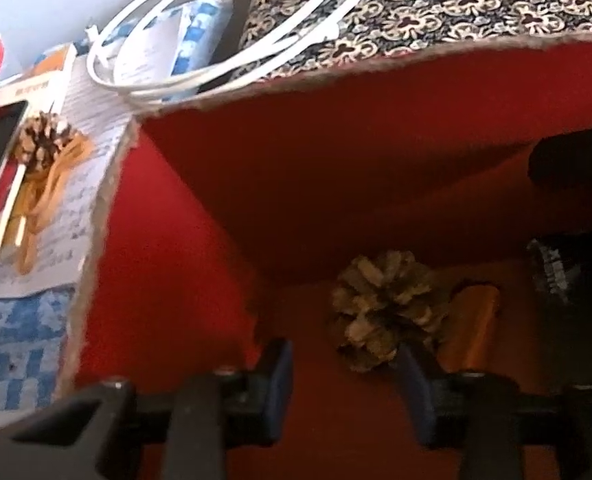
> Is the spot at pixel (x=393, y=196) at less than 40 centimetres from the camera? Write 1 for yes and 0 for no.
1
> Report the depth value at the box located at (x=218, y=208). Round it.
19 centimetres
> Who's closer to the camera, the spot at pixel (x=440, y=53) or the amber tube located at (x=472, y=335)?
the spot at pixel (x=440, y=53)
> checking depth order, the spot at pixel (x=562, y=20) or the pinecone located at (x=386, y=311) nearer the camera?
the pinecone located at (x=386, y=311)
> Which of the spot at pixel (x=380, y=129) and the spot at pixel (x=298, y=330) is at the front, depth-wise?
the spot at pixel (x=380, y=129)
